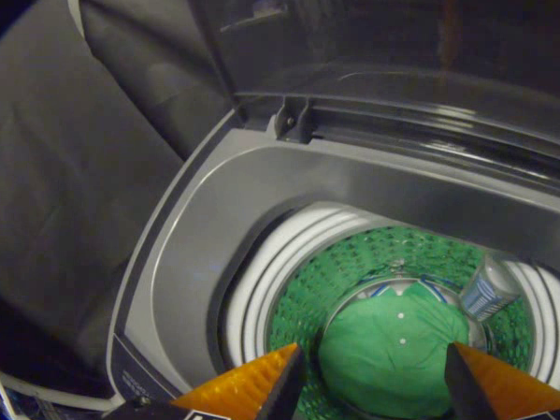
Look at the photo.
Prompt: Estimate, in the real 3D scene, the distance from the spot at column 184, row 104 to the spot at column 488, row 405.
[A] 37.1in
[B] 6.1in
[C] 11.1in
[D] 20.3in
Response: A

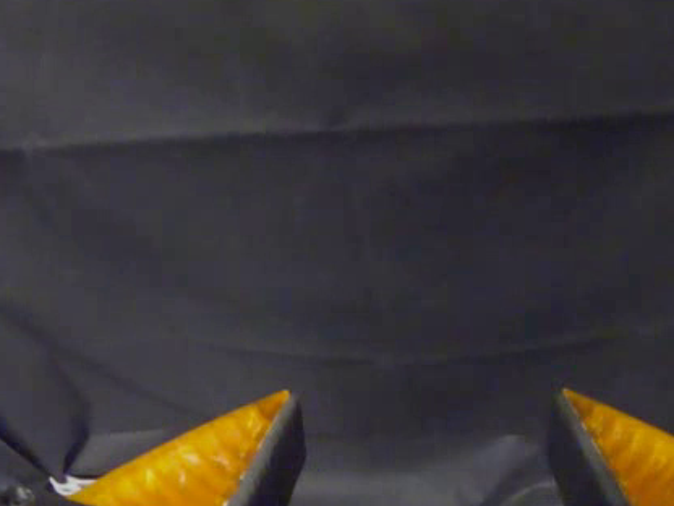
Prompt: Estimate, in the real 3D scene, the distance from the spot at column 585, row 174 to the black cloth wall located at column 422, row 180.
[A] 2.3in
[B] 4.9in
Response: B

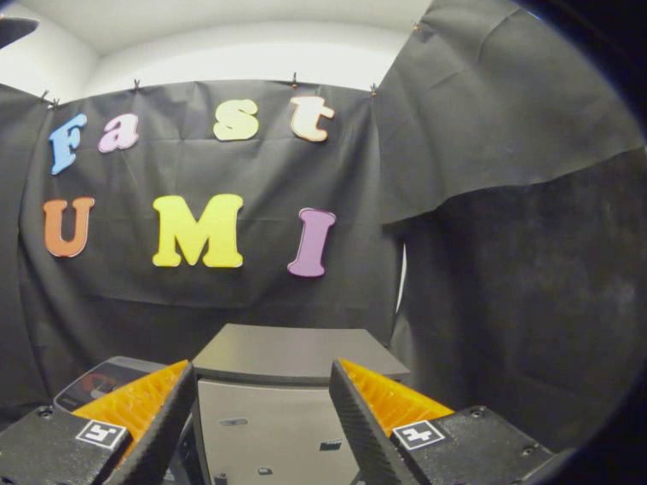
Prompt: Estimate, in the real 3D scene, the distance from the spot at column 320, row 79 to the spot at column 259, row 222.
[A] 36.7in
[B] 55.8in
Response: A

